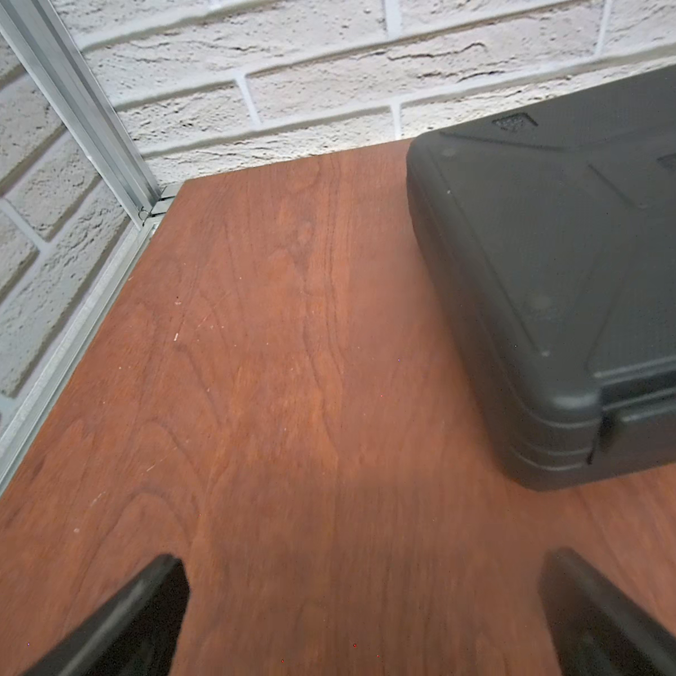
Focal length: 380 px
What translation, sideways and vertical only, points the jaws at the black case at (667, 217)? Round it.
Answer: right by 11cm and up by 6cm
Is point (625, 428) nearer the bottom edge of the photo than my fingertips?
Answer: no
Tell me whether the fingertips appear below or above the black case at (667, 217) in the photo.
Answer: below
